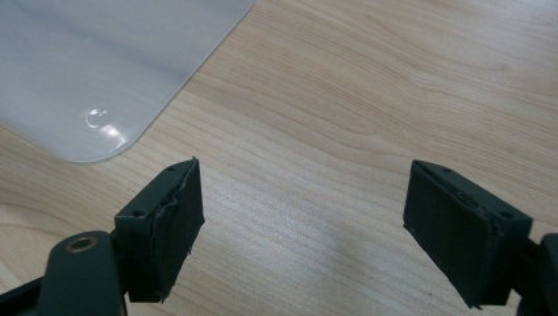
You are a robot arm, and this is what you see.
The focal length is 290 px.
<question>Which of the box at pixel (x=99, y=71) and pixel (x=282, y=270) is the camera farther from? Format: JSON</question>
<answer>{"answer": "box at pixel (x=99, y=71)"}</answer>
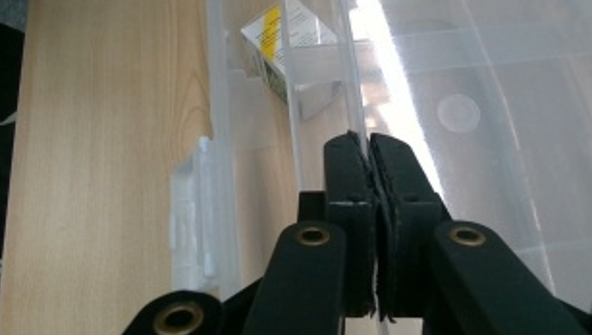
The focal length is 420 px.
<question>Which of pixel (x=286, y=20) and pixel (x=228, y=183) is the camera farther from? Format: JSON</question>
<answer>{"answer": "pixel (x=286, y=20)"}</answer>
